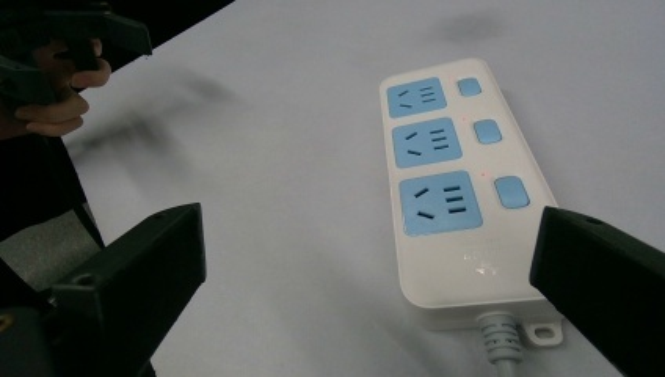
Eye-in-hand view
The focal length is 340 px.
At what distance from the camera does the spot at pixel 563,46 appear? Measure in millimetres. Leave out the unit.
248
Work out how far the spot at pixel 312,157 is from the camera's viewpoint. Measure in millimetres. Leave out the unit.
255
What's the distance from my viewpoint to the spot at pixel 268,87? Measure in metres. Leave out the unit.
0.344
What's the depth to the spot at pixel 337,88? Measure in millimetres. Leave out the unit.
303
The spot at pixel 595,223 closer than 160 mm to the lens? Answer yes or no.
Yes
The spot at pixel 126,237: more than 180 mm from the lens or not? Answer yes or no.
No
